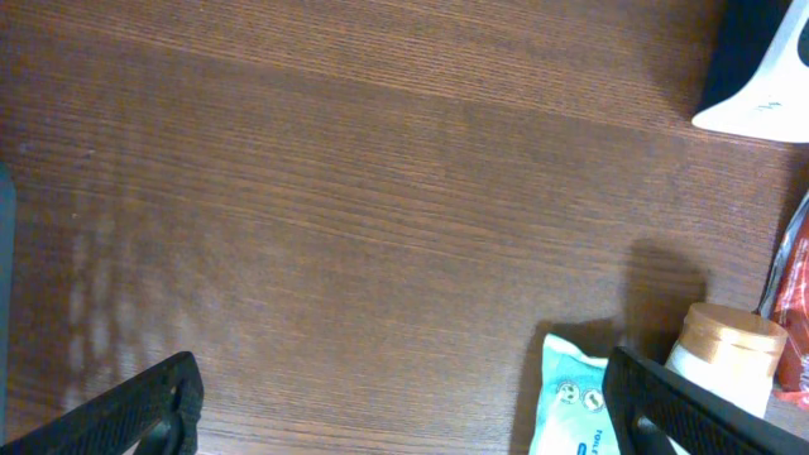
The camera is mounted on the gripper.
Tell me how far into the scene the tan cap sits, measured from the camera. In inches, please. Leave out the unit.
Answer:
9.4
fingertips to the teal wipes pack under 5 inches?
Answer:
No.
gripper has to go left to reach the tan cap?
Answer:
No.
